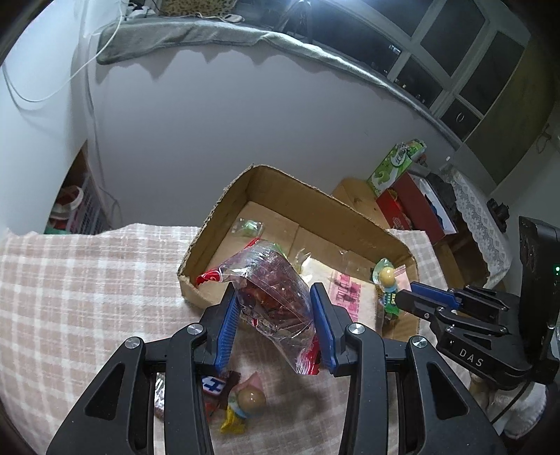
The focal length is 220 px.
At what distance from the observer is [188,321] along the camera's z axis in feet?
0.610

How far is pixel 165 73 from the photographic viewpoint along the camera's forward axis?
35.8 centimetres

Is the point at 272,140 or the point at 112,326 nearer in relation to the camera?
the point at 112,326

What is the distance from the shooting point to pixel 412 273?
250 millimetres

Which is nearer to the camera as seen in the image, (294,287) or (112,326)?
(294,287)

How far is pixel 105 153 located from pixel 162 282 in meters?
0.574

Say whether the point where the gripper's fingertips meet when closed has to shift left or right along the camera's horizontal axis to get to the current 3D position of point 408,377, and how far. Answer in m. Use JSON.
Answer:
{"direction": "right", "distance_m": 0.048}

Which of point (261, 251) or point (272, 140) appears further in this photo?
point (272, 140)

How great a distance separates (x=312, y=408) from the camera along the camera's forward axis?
0.170 meters

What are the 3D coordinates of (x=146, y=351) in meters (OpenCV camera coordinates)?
(-0.051, 0.047, 0.064)

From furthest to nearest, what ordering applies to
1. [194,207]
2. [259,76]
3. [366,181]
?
[366,181], [194,207], [259,76]

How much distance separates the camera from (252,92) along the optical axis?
1.556ft

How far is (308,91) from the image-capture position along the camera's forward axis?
1.648ft

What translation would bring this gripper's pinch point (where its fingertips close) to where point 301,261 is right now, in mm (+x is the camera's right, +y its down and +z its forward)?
(31, 1, 132)

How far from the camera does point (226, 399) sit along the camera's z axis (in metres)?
0.145

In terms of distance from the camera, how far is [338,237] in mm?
288

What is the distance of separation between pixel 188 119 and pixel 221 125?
0.318 feet

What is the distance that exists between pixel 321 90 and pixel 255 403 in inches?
26.56

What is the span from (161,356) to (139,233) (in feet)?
0.631

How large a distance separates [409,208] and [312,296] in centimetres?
80.7

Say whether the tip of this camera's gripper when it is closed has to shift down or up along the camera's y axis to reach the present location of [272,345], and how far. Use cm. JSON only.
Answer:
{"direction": "down", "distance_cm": 8.1}

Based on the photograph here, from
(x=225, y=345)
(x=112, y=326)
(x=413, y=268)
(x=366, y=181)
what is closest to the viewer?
(x=225, y=345)

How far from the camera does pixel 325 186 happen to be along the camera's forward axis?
885 millimetres

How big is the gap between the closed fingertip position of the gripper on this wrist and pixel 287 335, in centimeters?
3.0

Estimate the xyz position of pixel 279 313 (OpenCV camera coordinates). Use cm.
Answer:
(0.2, 4.3, 10.9)

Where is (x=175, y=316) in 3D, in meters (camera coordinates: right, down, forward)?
(-0.099, 0.082, 0.183)
